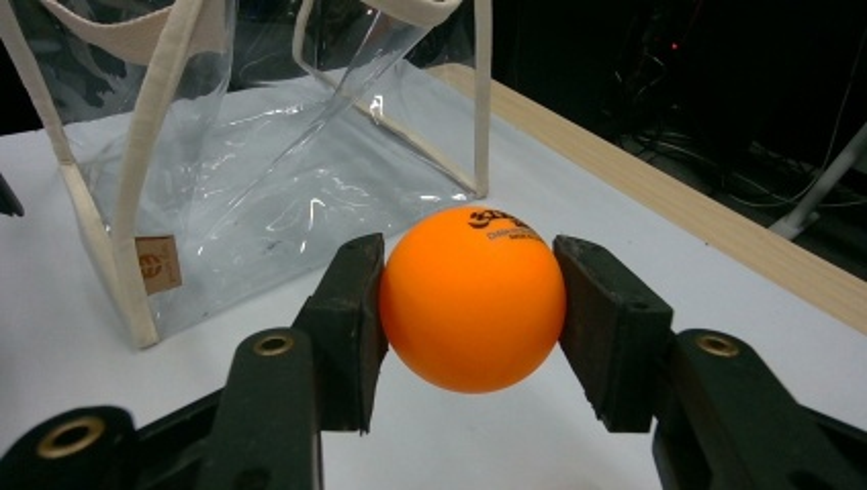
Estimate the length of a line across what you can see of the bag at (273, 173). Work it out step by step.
Actual size ≈ 31.7 cm
Endpoints: (62, 173), (485, 173)
Apparent size = 485 - 62 = 423 px
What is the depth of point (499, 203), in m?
0.346
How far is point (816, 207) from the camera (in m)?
1.313
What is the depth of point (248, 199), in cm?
32.8
